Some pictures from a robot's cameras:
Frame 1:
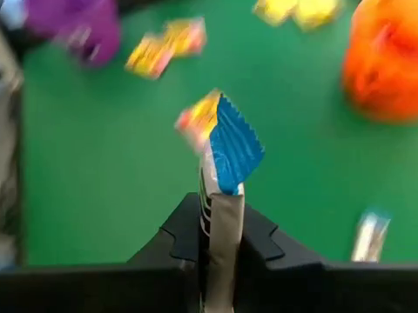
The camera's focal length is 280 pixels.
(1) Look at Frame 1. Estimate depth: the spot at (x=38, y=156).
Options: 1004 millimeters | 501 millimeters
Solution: 501 millimeters
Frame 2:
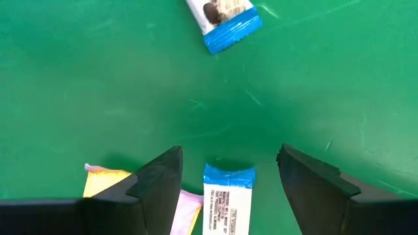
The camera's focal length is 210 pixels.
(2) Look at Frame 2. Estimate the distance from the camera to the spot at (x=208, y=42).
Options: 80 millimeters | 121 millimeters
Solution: 121 millimeters
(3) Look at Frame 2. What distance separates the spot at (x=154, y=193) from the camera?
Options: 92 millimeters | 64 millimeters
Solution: 64 millimeters
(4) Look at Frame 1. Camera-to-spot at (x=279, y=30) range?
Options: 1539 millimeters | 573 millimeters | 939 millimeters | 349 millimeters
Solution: 573 millimeters
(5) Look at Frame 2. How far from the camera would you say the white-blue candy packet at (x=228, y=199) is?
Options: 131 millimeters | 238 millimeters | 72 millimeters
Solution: 131 millimeters
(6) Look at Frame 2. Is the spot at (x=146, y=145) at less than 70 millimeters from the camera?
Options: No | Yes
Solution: No
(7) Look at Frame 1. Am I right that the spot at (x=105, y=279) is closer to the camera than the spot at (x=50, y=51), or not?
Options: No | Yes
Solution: Yes
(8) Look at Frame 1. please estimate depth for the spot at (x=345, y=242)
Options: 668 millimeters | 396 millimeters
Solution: 396 millimeters
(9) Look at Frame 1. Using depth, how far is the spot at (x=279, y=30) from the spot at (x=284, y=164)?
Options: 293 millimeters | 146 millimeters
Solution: 293 millimeters
